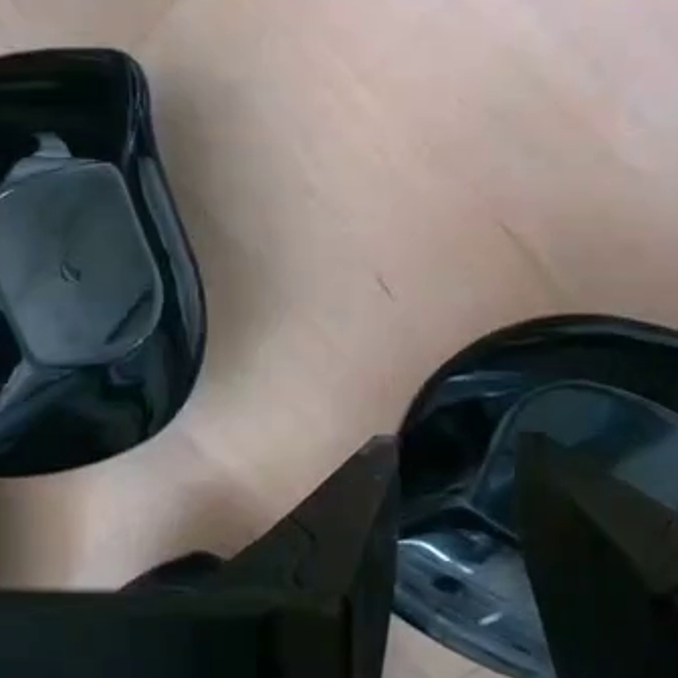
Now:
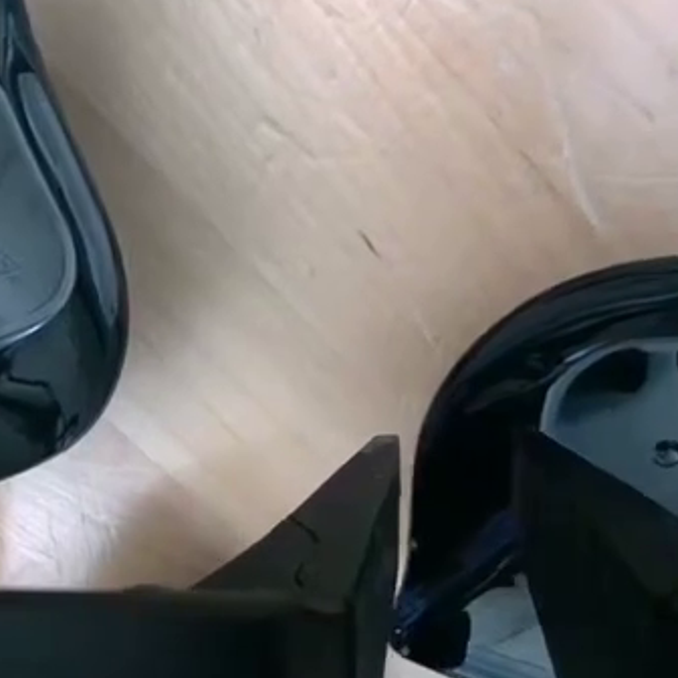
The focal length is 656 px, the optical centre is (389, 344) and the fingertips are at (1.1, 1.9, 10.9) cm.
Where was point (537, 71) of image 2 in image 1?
[510, 163]
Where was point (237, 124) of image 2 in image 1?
[292, 200]
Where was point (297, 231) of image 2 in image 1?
[332, 278]
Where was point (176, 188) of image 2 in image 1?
[248, 252]
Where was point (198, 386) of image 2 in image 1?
[251, 399]
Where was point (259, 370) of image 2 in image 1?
[297, 385]
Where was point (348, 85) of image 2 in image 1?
[373, 171]
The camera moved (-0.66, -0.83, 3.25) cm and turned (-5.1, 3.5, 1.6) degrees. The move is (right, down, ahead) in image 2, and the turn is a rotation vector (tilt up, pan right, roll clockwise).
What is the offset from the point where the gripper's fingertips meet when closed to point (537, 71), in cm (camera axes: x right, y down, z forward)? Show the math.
Match in image 1: (510, 163)
Lens distortion: small
Without the rotation = (510, 163) rotated by (5.1, -3.5, -1.6) degrees = (466, 98)
Disparity in x = 466 - 537 = -71 px
Pixels from centre = 466 - 389 = 77 px
Depth = (focal length * move right - pixels from centre * move ahead) / disparity = (656 * (-0.66) - 77 * 3.25) / (-71) = (-432.96 - 250.25) / (-71) = -683.21 / (-71) = 9.6 cm
Right of the camera = (x - centre x) * depth / focal length = (537 - 389) * 9.6 / 656 = 2.2 cm
Down from the camera = (y - centre y) * depth / focal length = (71 - 344) * 9.6 / 656 = -4.0 cm
Offset = (right, down, depth) - fingertips = (2.2, -4.0, 9.6) - (1.1, 1.9, 10.9) = (1.1, -5.9, -1.3) cm
Between the fingers? no
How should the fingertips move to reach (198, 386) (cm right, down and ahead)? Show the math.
Match in image 1: (251, 399)
Lens distortion: small
Without the rotation = (251, 399) rotated by (5.1, -3.5, -1.6) degrees = (210, 345)
Disparity in y = 345 - 386 = -41 px
Pixels from centre = 345 - 344 = 1 px
Depth = (focal length * move down - pixels from centre * move ahead) / disparity = (656 * (-0.83) - 1 * 3.25) / (-41) = (-544.48 - 3.25) / (-41) = -547.73 / (-41) = 13.4 cm
Right of the camera = (x - centre x) * depth / focal length = (198 - 389) * 13.4 / 656 = -3.9 cm
Down from the camera = (y - centre y) * depth / focal length = (386 - 344) * 13.4 / 656 = 0.9 cm
Offset = (right, down, depth) - fingertips = (-3.9, 0.9, 13.4) - (1.1, 1.9, 10.9) = (-5.0, -1.0, 2.5) cm
Between the fingers? no
